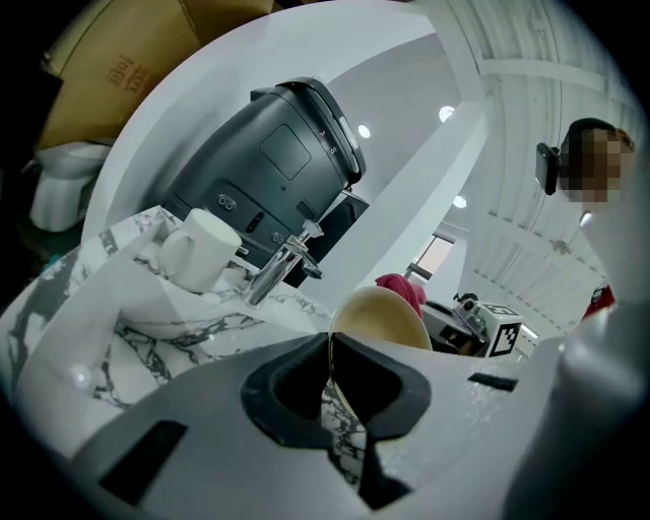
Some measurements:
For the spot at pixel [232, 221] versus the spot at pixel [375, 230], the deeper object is the spot at pixel [375, 230].
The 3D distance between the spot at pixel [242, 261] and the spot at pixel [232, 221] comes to 252 millimetres.
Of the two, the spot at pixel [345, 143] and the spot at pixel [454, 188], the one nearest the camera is the spot at pixel [345, 143].
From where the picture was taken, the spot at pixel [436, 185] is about 512 millimetres away.
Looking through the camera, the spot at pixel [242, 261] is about 283 millimetres away.
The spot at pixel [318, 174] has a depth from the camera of 546 millimetres.
